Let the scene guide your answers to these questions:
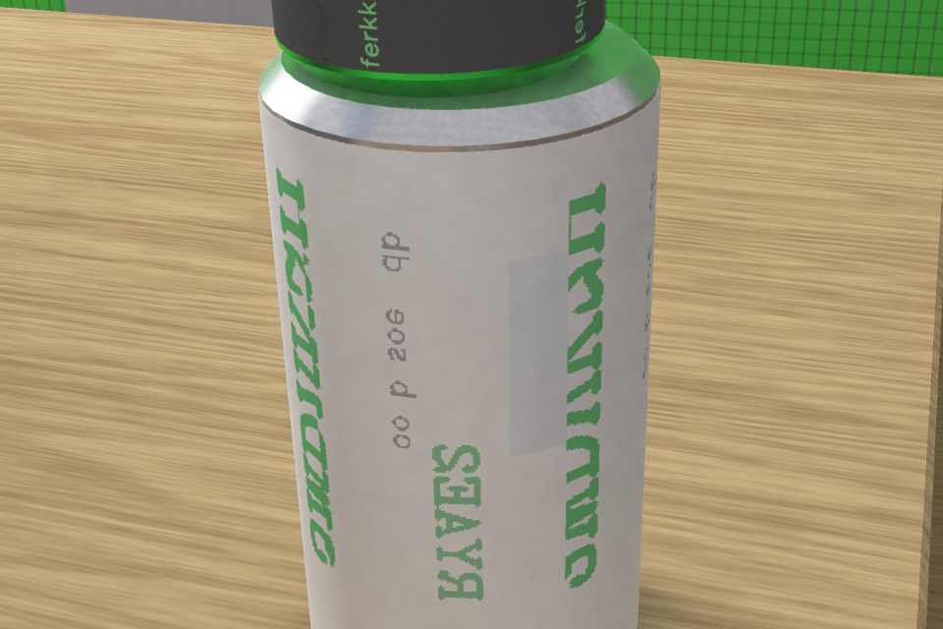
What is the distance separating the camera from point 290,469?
0.34 meters

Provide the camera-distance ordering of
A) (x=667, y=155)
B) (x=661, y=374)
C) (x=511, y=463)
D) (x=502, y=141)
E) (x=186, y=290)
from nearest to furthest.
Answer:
(x=502, y=141), (x=511, y=463), (x=661, y=374), (x=186, y=290), (x=667, y=155)

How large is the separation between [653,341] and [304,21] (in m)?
0.20

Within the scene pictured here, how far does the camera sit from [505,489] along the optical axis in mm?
232

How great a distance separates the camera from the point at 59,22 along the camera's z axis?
677 mm

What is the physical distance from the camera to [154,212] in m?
0.47

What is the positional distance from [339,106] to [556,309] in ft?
0.15

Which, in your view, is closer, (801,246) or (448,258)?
(448,258)

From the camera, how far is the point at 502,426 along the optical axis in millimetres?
226

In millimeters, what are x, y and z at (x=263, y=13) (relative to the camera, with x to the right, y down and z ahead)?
(-286, -414, 1931)

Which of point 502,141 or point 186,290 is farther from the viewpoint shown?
point 186,290

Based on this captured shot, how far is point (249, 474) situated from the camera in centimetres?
33.8

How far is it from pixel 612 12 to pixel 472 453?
2841 millimetres

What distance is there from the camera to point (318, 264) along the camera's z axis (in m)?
0.22

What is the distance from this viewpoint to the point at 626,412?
241mm

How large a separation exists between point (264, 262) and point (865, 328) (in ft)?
0.60

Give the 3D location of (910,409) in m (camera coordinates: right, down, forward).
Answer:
(0.111, 0.024, 0.356)
